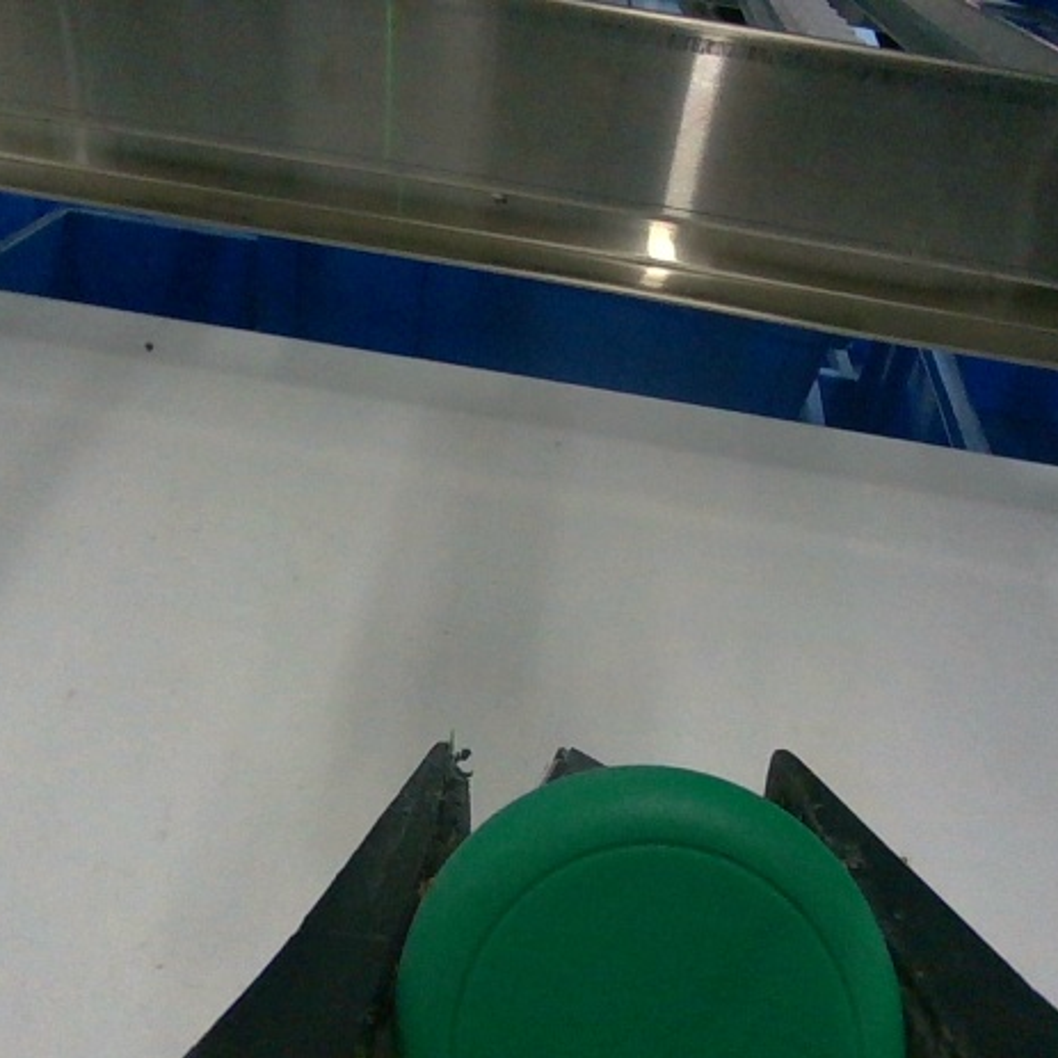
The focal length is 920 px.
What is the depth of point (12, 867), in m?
0.272
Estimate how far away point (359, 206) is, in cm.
36.4
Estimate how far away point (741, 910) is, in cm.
6.6
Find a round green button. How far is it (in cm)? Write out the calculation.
Pixel: (638, 931)
Edge pixels: (410, 932), (878, 932)
Apparent size = 878 − 410 = 468 px
True size ≈ 3.5 cm
Depth = focal length × true size ÷ apparent size = 920 × 3.5 ÷ 468 = 6.9 cm
